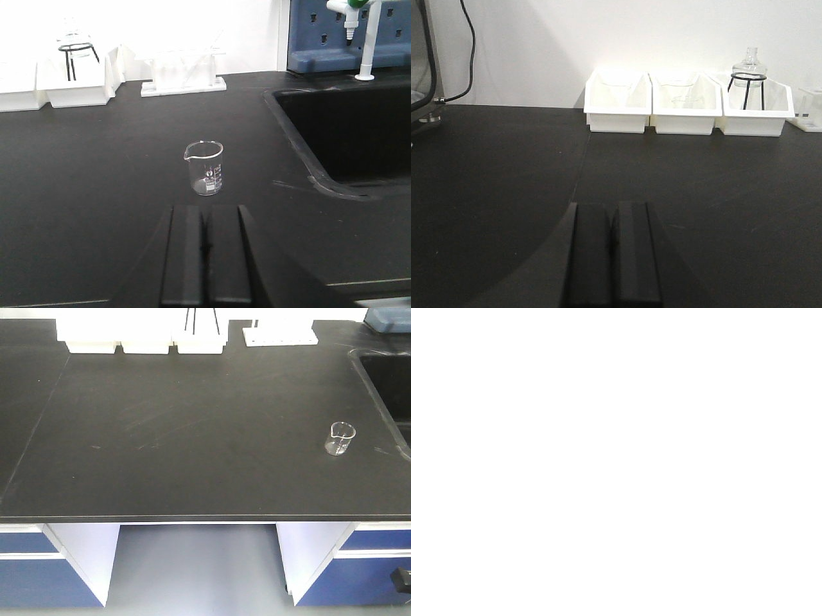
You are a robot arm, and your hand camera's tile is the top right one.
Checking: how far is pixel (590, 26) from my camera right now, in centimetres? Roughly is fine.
89cm
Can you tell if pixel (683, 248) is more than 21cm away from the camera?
yes
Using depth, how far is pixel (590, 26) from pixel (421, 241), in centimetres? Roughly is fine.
68cm
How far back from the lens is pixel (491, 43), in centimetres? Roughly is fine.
91cm
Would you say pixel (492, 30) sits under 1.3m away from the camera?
yes
